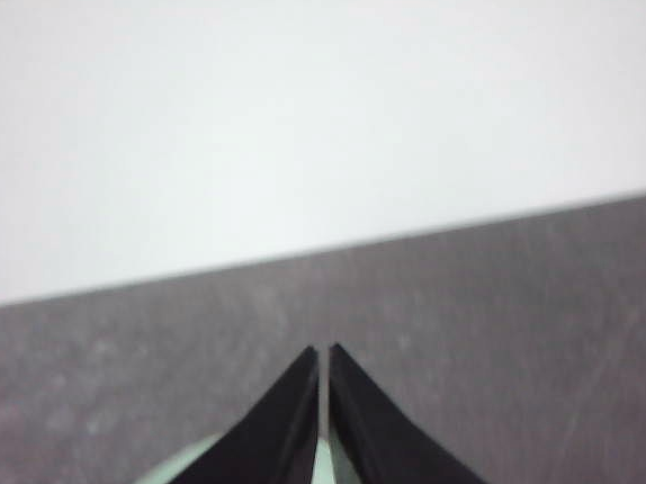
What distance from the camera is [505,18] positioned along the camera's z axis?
635mm

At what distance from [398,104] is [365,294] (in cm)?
26.6

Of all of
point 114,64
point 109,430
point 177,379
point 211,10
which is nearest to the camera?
point 109,430

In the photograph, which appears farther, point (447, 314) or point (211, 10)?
point (211, 10)

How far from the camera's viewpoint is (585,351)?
0.442 m

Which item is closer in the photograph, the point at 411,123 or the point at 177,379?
the point at 177,379

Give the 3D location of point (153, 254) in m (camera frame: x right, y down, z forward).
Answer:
(-0.282, 0.022, 0.844)

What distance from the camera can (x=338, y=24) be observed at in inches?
26.06

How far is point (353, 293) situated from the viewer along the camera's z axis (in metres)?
0.646

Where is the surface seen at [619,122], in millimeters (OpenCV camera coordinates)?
(388, -157, 669)

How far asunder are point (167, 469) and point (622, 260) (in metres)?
0.509

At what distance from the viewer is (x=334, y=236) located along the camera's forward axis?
0.789 meters

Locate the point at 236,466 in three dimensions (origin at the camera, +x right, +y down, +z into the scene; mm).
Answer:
(-12, 32, 74)

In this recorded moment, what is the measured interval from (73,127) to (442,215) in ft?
1.870

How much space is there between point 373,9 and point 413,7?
5.1cm

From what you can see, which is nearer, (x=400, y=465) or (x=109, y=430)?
(x=400, y=465)

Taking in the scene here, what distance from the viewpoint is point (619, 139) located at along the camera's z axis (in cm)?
67.8

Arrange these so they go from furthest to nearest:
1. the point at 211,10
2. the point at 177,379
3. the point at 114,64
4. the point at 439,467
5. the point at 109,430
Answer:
1. the point at 114,64
2. the point at 211,10
3. the point at 177,379
4. the point at 109,430
5. the point at 439,467

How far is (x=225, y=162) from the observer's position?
2.495ft

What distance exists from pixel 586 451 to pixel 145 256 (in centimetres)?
69.8

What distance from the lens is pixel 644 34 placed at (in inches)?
24.52

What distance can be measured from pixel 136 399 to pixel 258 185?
354 millimetres

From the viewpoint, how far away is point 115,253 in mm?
852
